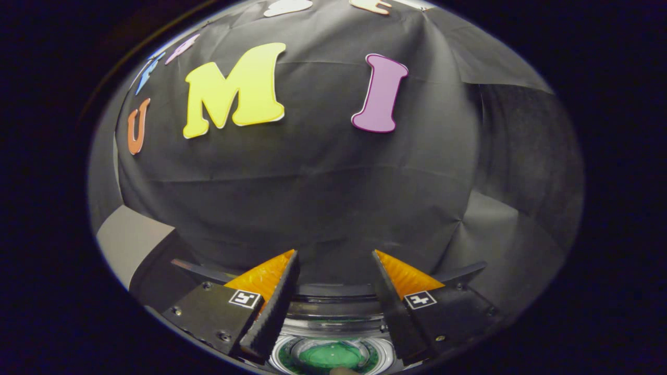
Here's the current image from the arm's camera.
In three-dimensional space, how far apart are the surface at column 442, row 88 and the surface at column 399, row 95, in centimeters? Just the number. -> 15.9
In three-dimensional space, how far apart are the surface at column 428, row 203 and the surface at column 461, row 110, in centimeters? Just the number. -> 39.2
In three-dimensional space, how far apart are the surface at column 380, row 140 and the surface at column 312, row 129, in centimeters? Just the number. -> 21.6
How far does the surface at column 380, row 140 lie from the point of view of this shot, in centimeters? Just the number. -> 50.4
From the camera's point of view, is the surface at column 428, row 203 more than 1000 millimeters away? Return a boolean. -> False
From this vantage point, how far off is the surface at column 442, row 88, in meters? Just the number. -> 0.364
